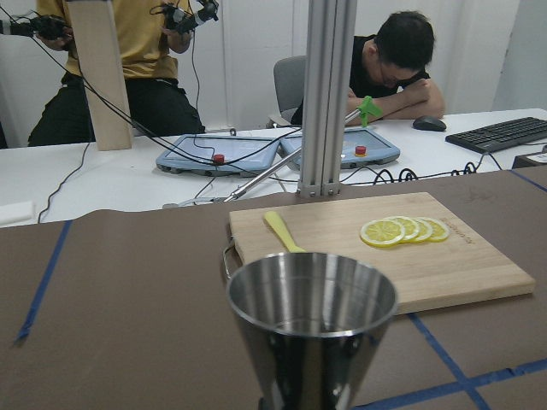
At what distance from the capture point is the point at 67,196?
0.903 metres

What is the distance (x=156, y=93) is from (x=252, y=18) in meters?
1.137

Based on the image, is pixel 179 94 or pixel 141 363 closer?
pixel 141 363

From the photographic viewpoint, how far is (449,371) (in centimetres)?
36.7

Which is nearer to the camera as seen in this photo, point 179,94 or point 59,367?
point 59,367

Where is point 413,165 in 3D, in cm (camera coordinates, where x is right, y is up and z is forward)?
(37.1, 11.2, 106.0)

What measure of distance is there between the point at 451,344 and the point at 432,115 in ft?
3.953

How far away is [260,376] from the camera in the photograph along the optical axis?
20.9 centimetres

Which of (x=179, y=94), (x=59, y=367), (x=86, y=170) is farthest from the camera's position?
(x=179, y=94)

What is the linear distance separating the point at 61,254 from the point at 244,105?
212.8 cm

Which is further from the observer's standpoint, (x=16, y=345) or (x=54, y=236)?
(x=54, y=236)

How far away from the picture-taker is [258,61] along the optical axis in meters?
2.424

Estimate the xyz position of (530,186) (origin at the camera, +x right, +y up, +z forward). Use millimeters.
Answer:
(463, 37, 716)

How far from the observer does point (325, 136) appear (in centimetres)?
61.6

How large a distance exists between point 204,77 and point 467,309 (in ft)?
7.299

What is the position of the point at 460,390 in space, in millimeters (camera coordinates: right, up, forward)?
(164, -161, 348)

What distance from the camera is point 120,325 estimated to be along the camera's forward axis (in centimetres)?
41.5

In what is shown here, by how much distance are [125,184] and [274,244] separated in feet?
1.882

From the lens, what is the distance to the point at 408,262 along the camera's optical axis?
0.485m

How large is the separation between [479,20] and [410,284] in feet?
7.580

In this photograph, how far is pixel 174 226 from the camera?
1.936 feet

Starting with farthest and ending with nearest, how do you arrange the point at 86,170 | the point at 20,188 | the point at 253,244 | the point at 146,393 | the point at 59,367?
1. the point at 86,170
2. the point at 20,188
3. the point at 253,244
4. the point at 59,367
5. the point at 146,393

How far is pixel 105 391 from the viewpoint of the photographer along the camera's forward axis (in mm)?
348
